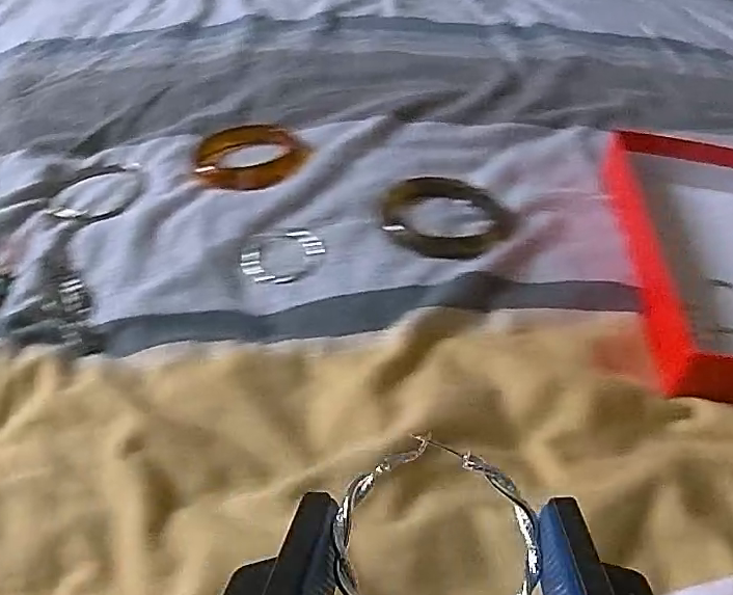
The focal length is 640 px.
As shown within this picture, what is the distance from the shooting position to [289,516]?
0.757ft

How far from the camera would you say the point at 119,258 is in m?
0.354

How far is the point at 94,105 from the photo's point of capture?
49.1cm

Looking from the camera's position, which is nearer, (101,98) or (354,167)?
(354,167)

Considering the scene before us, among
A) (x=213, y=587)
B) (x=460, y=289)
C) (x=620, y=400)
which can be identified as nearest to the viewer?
(x=213, y=587)

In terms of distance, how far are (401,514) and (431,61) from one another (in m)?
0.450

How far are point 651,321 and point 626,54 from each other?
0.435m

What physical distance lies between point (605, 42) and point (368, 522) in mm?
621

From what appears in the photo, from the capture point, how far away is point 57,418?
263 mm

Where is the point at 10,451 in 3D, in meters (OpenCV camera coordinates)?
(-0.164, 0.066, 0.253)

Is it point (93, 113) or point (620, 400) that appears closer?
point (620, 400)

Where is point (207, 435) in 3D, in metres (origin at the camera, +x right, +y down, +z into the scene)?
(-0.068, 0.057, 0.260)

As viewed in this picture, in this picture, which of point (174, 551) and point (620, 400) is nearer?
point (174, 551)

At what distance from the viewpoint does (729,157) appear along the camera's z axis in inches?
16.00

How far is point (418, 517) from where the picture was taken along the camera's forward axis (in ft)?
0.756

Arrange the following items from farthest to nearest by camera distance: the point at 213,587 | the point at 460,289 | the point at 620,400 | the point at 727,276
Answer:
the point at 727,276
the point at 460,289
the point at 620,400
the point at 213,587

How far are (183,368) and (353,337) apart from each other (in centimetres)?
8.3

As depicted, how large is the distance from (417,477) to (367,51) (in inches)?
17.68

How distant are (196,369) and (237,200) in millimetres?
134

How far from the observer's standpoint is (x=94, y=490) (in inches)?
9.43

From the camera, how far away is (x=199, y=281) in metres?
0.339

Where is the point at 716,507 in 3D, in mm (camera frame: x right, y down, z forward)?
(148, 88, 232)

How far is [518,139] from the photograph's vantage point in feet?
1.510
